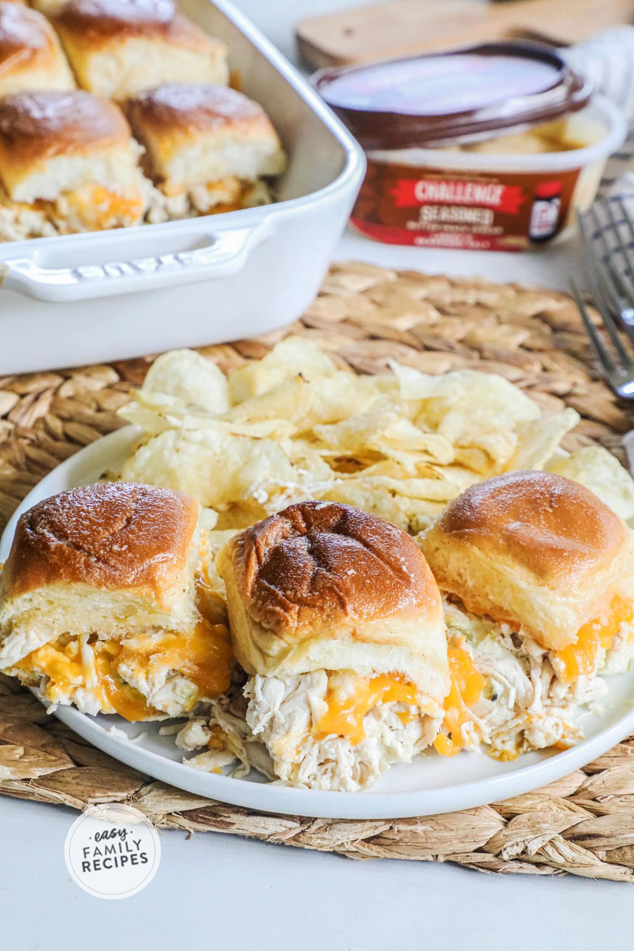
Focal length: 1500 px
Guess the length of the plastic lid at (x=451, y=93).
Probably 13.5 centimeters.
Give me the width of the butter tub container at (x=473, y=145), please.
My estimate is 13.3 centimeters.
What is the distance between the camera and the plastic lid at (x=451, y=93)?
Somewhere near 78.4 centimeters.
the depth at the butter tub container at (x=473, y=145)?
Roughly 77.8 centimeters from the viewpoint.
